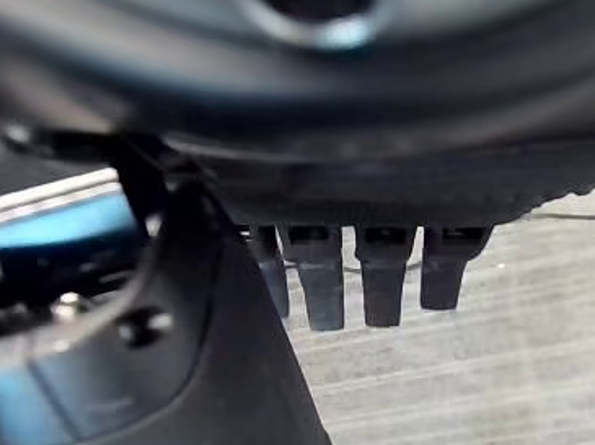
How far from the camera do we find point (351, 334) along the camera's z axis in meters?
0.678

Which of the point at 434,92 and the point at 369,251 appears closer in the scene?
the point at 434,92

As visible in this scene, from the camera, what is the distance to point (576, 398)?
53.6 cm

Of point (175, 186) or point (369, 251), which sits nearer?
point (175, 186)

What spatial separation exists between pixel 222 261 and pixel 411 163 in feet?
0.086

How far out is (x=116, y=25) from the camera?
0.044 m

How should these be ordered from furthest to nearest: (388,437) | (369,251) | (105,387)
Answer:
1. (388,437)
2. (369,251)
3. (105,387)

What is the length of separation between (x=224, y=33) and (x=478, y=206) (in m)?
0.051

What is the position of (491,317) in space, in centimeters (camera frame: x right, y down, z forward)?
(25.1, 12.2, 60.3)

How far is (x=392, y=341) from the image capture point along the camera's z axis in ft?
2.133

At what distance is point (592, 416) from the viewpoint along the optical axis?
1.718ft

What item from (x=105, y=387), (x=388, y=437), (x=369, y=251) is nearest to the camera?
(x=105, y=387)

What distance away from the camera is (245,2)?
45 mm

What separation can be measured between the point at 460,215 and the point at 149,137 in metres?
0.052

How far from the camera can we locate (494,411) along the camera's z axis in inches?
22.48

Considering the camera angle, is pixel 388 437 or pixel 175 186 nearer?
pixel 175 186

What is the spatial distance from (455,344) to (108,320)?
62.9cm

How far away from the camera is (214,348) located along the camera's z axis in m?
0.050

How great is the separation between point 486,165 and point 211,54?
0.038m

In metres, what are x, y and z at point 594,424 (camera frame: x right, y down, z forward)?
(0.354, 0.240, 0.521)

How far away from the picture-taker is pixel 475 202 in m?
0.077

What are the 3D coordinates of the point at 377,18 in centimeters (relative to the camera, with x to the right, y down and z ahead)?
(0.7, -1.8, 4.6)
